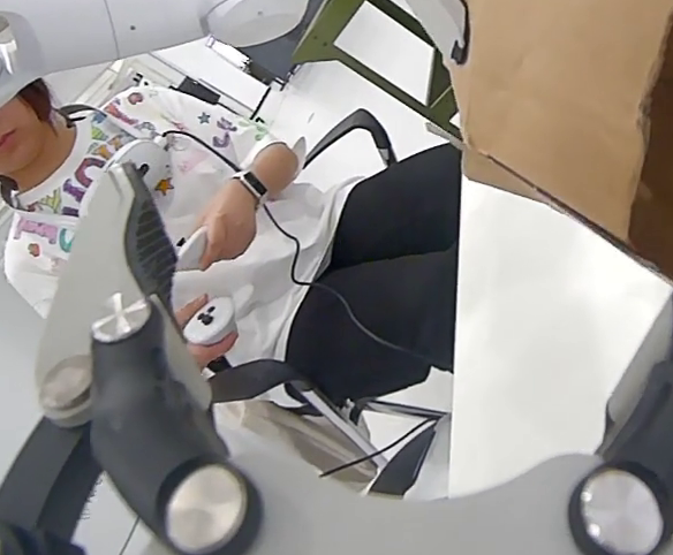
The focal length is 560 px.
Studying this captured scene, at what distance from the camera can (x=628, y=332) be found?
1.009ft

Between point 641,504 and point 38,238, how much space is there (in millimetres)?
920

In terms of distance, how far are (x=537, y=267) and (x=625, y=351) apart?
11.5 cm

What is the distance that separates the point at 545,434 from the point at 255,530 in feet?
1.038

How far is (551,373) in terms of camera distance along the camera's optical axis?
36.0cm

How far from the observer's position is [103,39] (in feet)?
1.600

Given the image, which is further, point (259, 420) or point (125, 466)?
point (259, 420)

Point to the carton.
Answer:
(575,86)

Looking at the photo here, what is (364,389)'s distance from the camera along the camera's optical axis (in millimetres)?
881

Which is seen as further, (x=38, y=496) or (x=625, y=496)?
(x=38, y=496)

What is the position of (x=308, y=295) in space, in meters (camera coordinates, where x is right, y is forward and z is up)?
(-0.042, 0.896, -0.023)

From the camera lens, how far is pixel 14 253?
2.881 feet

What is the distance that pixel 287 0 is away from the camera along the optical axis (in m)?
0.469

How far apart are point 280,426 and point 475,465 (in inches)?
26.52

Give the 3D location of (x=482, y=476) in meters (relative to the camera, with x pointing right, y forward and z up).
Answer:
(0.097, 0.393, -0.130)

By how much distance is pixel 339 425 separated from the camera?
0.997 meters

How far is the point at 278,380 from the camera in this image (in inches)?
33.56

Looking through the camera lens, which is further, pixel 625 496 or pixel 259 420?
pixel 259 420
